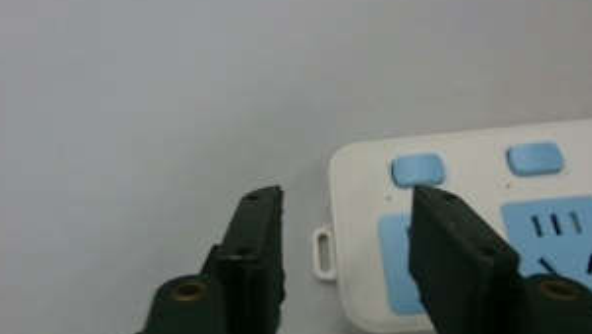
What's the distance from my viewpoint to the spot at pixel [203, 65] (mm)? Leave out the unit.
234
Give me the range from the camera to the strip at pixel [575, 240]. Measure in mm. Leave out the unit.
139
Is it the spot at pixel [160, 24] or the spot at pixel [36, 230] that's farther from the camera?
spot at pixel [160, 24]
